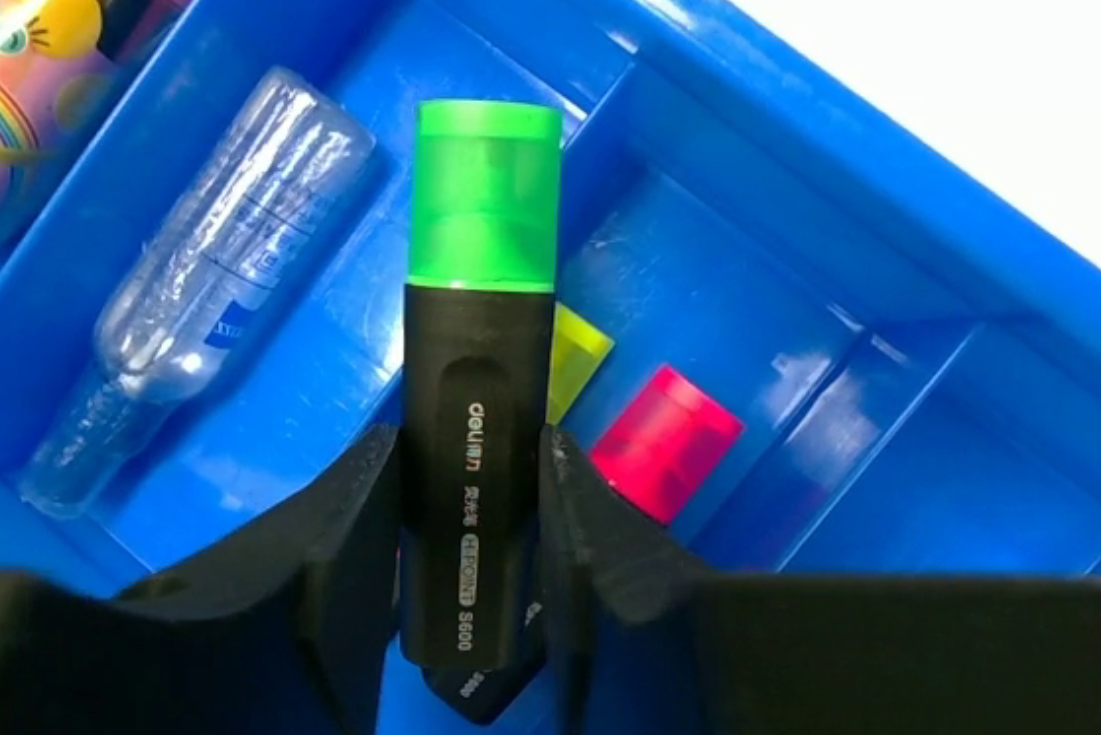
(1) Looking at the picture, what's the actual width of the green highlighter near (479,393), in mm?
Solution: 25 millimetres
(2) What distance is the green highlighter near (479,393) from the camera at, in mm?
Solution: 134 millimetres
(3) If you stretched a string from the yellow highlighter near (574,363) straight to the pink tube near (44,40), how long would it be, in mm?
Solution: 151 millimetres
(4) which is nearer, the blue tray or the pink highlighter near (666,442)
Solution: the blue tray
